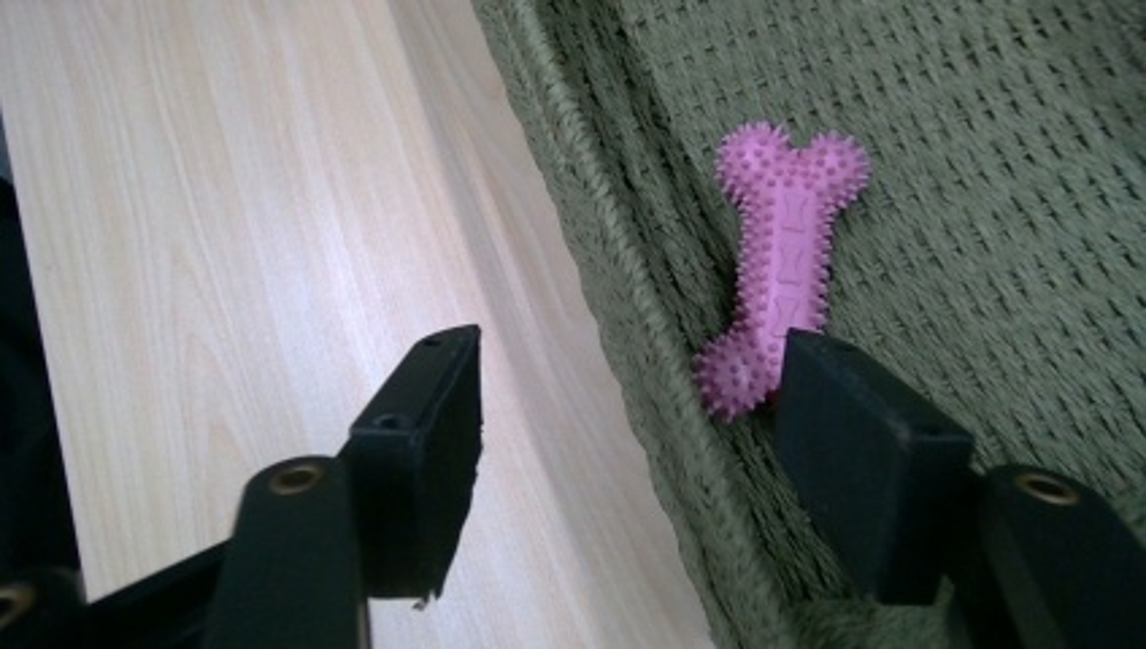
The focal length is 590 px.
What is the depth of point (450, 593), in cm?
23.0
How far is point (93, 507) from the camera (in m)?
0.250
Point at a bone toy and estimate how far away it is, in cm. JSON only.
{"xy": [785, 285], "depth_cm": 21.3}
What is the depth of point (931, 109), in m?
0.255
